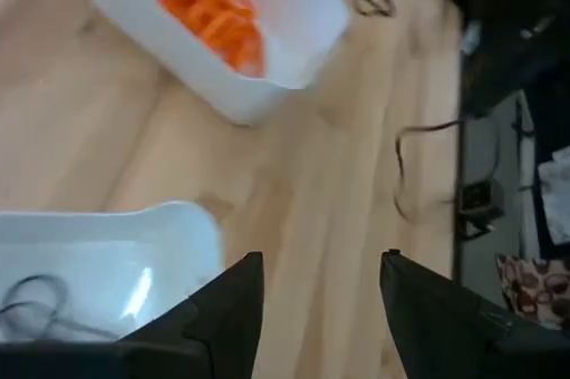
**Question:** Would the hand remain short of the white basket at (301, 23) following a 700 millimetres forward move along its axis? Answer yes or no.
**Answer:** No

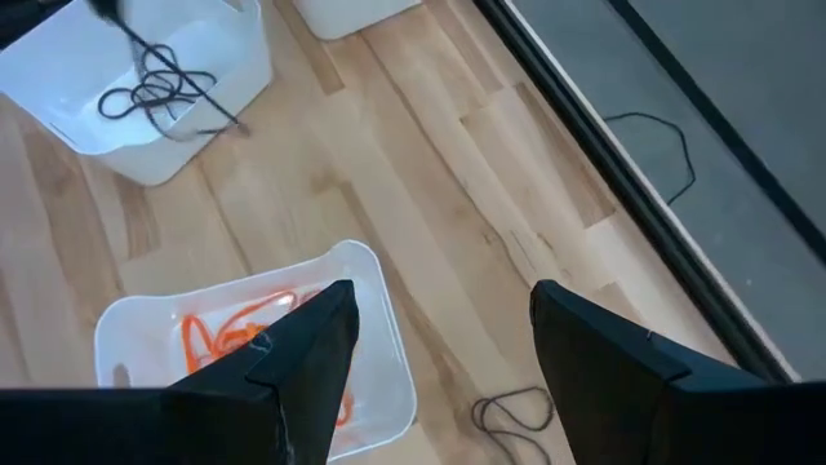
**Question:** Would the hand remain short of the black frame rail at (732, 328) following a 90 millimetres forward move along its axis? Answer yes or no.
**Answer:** Yes

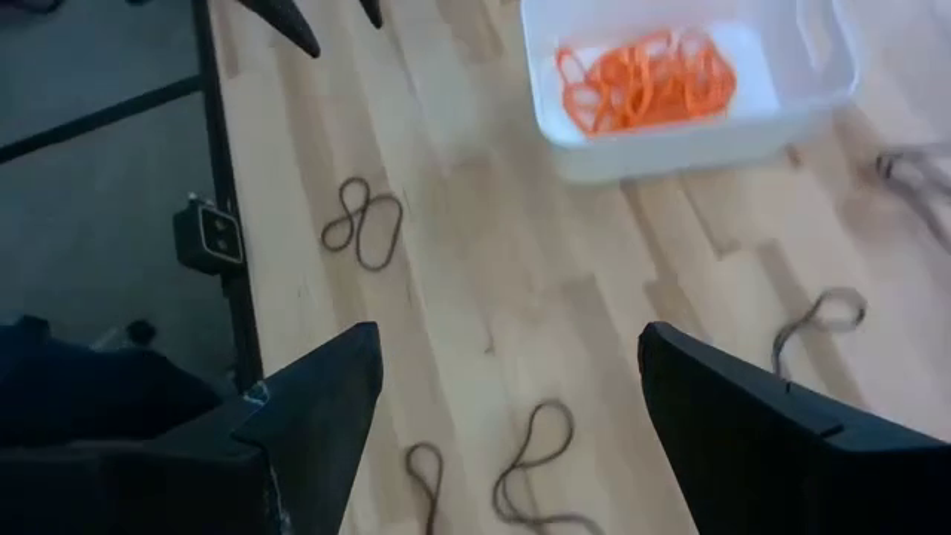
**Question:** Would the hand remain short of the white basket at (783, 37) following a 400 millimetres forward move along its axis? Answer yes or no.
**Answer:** No

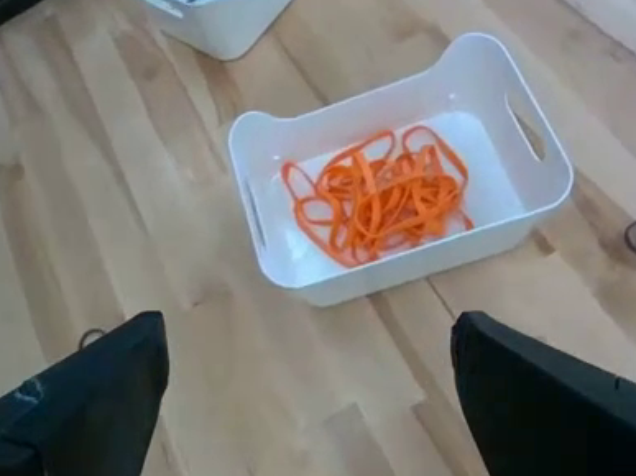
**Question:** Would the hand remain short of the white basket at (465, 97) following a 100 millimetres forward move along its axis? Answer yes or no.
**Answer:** Yes

